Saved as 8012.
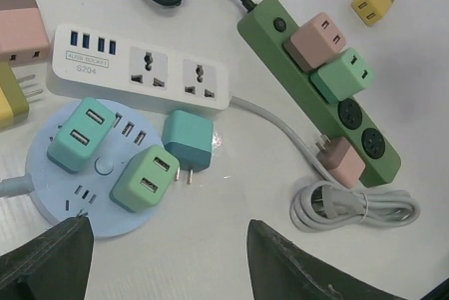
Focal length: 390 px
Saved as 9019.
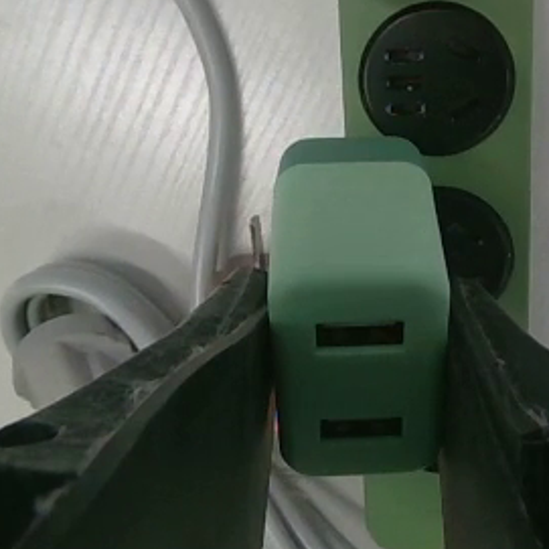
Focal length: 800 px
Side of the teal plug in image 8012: left.
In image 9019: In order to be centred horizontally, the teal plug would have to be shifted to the left.
